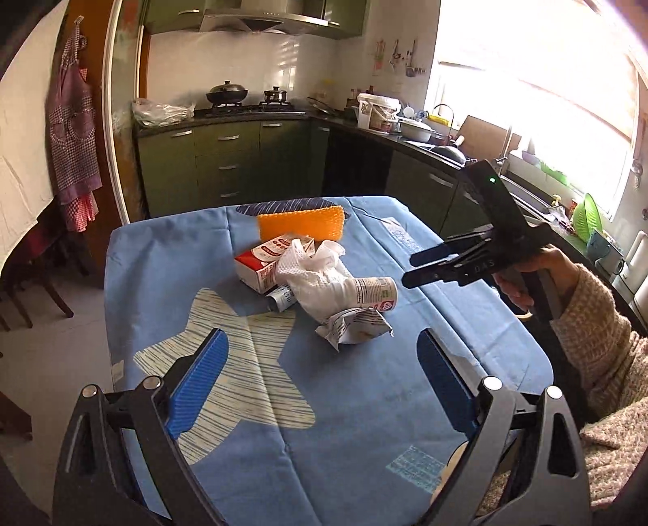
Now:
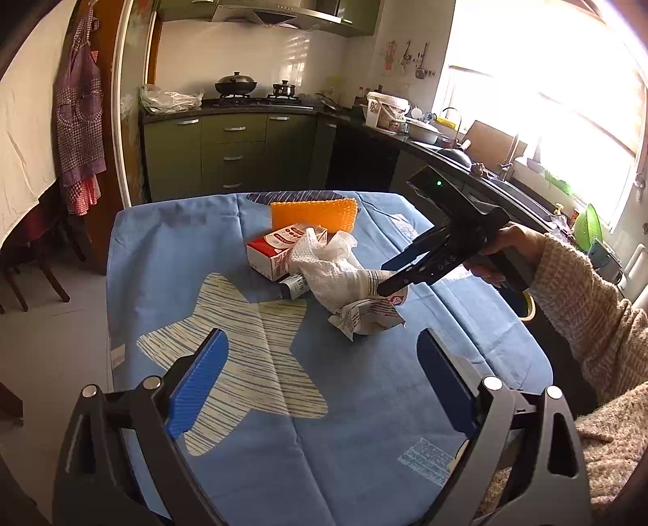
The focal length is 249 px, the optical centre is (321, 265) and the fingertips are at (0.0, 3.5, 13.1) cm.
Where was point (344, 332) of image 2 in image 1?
[330, 343]
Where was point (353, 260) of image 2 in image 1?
[342, 268]
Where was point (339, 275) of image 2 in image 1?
[325, 285]
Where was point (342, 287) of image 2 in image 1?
[328, 297]
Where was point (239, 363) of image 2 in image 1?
[230, 375]
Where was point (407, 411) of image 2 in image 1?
[396, 419]
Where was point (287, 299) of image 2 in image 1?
[275, 311]
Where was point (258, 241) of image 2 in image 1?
[246, 254]
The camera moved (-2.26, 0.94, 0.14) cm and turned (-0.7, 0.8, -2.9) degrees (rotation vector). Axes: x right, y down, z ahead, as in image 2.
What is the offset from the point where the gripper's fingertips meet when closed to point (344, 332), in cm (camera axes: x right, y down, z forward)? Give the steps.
Match in image 1: (330, 343)
Lens distortion: small
Without the rotation = (330, 343) rotated by (0.7, -0.8, 2.9) degrees = (323, 340)
Shift in x = 323 - 344 = -21 px
Pixels from centre = 323 - 321 = 2 px
Depth = (focal length * move right - pixels from centre * move ahead) / shift = (249 * (-2.26) - 2 * 0.14) / (-21) = (-562.74 - 0.28) / (-21) = -563.02 / (-21) = 26.8 cm
Right of the camera ≈ 2.5 cm
Down from the camera ≈ 7.5 cm
Offset = (right, down, depth) - fingertips = (2.5, 7.5, 26.8) - (0.0, 3.5, 13.1) = (2.5, 4.0, 13.7) cm
Would closing now pinch that exact spot? no
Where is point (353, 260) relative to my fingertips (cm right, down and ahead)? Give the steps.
Match in image 1: (342, 268)
Lens distortion: small
Without the rotation = (342, 268) rotated by (0.7, -0.8, 2.9) degrees = (338, 266)
Shift in x = 338 - 353 = -15 px
Pixels from centre = 338 - 321 = 17 px
Depth = (focal length * move right - pixels from centre * move ahead) / shift = (249 * (-2.26) - 17 * 0.14) / (-15) = (-562.74 - 2.38) / (-15) = -565.12 / (-15) = 37.7 cm
Right of the camera = (x - centre x) * depth / focal length = (353 - 321) * 37.7 / 249 = 4.8 cm
Down from the camera = (y - centre y) * depth / focal length = (260 - 265) * 37.7 / 249 = -0.8 cm
Offset = (right, down, depth) - fingertips = (4.8, -0.8, 37.7) - (0.0, 3.5, 13.1) = (4.8, -4.3, 24.6) cm
Would closing now pinch that exact spot? no
